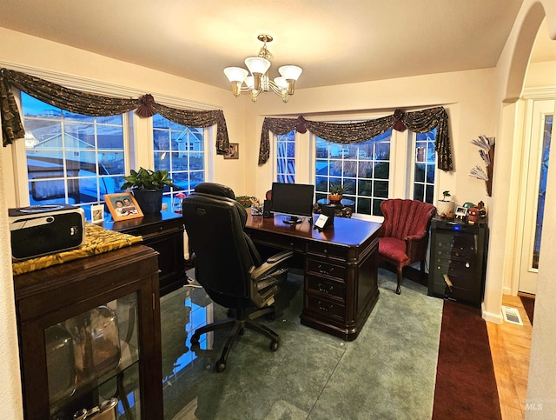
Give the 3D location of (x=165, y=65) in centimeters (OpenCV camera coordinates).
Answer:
(-125, -160, 362)

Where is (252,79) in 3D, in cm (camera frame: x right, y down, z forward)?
(-23, -118, 296)

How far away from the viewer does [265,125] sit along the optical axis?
5.13 meters

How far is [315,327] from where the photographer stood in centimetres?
286

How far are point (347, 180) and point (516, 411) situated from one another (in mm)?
3282

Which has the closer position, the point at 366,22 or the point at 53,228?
the point at 53,228

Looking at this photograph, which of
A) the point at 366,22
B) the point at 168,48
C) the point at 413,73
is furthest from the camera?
the point at 413,73

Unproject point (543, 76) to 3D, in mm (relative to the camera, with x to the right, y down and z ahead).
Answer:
(2651, -1328, 3264)

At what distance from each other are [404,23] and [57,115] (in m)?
3.21

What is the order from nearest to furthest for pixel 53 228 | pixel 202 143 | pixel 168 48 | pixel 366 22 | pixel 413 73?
pixel 53 228 → pixel 366 22 → pixel 168 48 → pixel 413 73 → pixel 202 143

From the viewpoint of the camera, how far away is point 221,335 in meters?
2.78

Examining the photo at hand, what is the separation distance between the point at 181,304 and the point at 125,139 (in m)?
2.00

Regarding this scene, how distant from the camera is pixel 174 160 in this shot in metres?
4.40

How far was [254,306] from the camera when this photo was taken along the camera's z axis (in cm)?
242

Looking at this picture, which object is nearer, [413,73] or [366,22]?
[366,22]

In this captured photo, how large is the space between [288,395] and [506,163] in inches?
101

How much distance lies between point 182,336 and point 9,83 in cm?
251

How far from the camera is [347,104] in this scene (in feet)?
14.3

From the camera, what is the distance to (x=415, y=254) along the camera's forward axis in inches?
147

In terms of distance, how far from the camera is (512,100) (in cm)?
274

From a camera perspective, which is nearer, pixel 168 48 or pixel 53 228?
pixel 53 228

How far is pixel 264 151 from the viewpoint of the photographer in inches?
205

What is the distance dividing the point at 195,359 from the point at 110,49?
9.48ft
